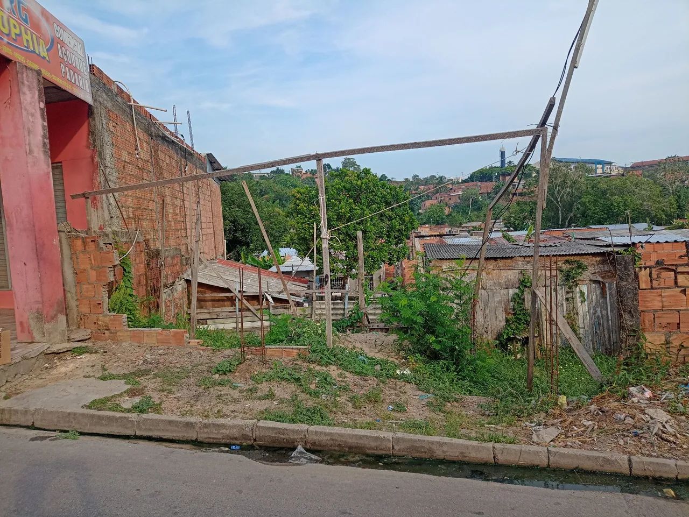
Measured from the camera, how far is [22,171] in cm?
640

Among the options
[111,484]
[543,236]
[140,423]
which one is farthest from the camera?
[543,236]

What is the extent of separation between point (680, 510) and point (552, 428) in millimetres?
1229

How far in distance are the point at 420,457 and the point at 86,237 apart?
6364 mm

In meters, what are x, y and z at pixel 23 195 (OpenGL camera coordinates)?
(-4.78, 0.94, -6.43)

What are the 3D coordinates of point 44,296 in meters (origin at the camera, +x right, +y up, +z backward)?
(-4.66, -0.59, -6.71)

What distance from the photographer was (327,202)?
21969 mm

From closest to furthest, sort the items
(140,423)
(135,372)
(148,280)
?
(140,423) → (135,372) → (148,280)

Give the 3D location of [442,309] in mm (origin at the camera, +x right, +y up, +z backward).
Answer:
(1492, -773, -6590)

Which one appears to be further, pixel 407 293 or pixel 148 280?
pixel 148 280

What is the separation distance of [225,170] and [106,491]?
13.7 feet

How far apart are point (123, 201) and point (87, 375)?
12.8ft

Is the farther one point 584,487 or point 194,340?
point 194,340

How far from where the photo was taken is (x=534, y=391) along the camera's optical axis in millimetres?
5410

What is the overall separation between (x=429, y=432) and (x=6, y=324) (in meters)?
7.62

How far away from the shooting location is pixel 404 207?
22766 mm

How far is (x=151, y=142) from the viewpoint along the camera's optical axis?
1091 centimetres

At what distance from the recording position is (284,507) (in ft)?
11.0

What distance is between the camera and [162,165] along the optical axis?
11758mm

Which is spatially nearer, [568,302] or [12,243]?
[12,243]

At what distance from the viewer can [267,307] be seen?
38.5 ft

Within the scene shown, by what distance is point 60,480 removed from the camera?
145 inches

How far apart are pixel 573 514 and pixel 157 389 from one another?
4.78 metres
